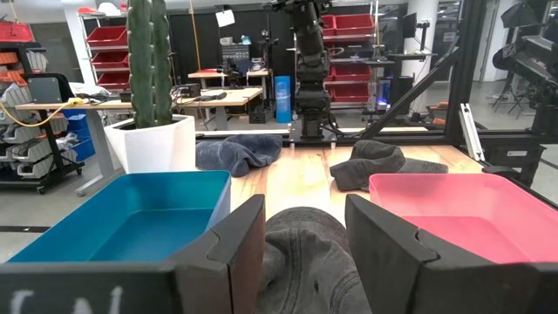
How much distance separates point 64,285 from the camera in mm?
35

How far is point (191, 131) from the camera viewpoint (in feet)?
1.71

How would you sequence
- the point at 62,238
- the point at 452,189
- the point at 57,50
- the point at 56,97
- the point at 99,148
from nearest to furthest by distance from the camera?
the point at 62,238 → the point at 452,189 → the point at 56,97 → the point at 99,148 → the point at 57,50

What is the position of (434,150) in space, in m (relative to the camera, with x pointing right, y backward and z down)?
(0.396, -0.725, -0.024)

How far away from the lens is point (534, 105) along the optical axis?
754mm

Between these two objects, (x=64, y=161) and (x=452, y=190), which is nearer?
(x=452, y=190)

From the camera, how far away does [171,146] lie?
472 millimetres

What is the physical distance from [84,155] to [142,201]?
10.181ft

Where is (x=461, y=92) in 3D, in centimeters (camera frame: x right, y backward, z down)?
(45.2, -70.2, -17.0)

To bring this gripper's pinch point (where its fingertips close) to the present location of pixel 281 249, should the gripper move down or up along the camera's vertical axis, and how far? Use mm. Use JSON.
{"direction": "down", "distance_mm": 77}

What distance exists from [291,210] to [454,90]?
0.59m

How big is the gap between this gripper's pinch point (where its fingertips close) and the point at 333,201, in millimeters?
402

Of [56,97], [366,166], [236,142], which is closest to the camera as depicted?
[366,166]

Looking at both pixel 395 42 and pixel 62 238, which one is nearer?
pixel 62 238

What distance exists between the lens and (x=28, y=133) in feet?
7.70

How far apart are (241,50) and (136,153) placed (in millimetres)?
3377

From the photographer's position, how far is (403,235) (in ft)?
0.23

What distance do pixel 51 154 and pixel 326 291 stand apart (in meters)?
3.10

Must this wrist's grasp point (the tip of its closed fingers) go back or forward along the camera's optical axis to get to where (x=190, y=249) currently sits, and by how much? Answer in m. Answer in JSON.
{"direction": "back", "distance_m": 0.044}

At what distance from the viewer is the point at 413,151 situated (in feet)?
2.37

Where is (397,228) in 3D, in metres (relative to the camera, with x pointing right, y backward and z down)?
(0.031, -0.075, 0.018)

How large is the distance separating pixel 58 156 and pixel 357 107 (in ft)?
10.60

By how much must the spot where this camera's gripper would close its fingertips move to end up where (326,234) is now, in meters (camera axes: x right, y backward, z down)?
(0.040, -0.204, 0.063)

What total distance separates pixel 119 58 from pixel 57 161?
71.96 inches

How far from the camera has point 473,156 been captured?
65.1 cm

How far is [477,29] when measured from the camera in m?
0.65

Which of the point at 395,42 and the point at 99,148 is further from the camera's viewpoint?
the point at 395,42
